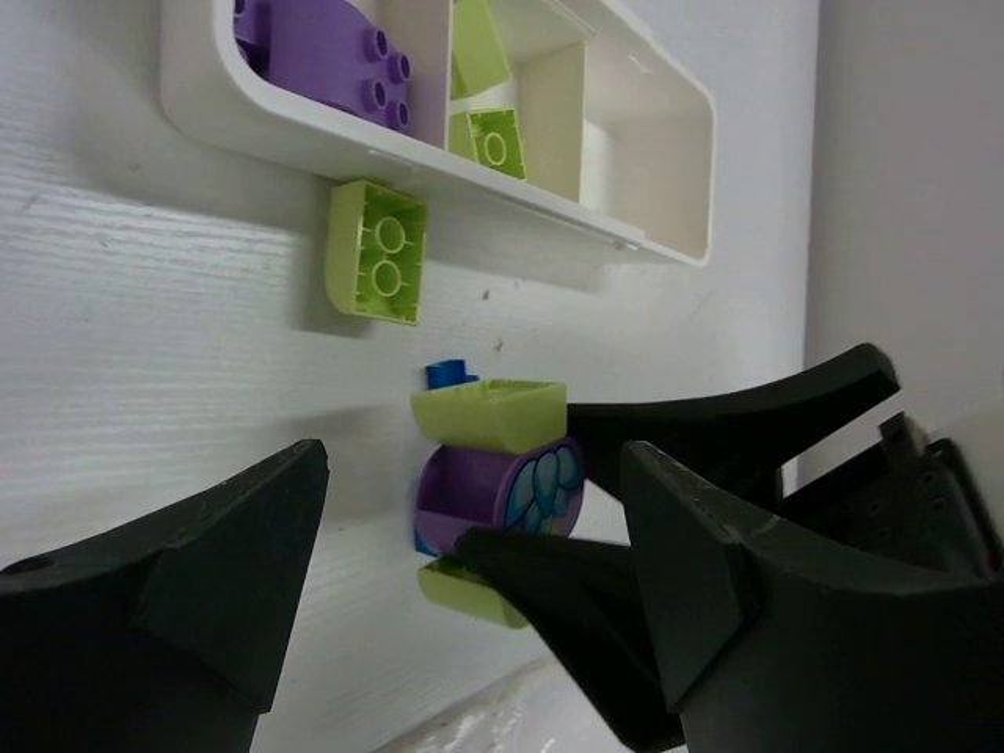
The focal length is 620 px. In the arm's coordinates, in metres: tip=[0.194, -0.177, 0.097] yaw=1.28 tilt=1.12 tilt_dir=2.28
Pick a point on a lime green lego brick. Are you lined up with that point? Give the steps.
Lime green lego brick: at (493, 414)
Where the gripper would land if it went straight down: (275, 425)
Offset right in the picture ≈ 0.025 m
Offset up in the picture ≈ 0.006 m
Picture right, in the arm's axes = (cos(yaw), sin(yaw)) = (cos(1.28), sin(1.28)) = (0.287, 0.958)
Picture up, in the arm's axes = (-sin(yaw), cos(yaw)) = (-0.958, 0.287)
Move = offset right × picture right + offset up × picture up = 0.025 × (0.287, 0.958) + 0.006 × (-0.958, 0.287) = (0.001, 0.026) m
Goal = tip + move = (0.194, -0.177) + (0.001, 0.026) = (0.195, -0.151) m
Length of the move = √(0.001² + 0.026²) = 0.026 m
Lined up (within 0.02 m)? 0.026 ≥ 0.02, so no
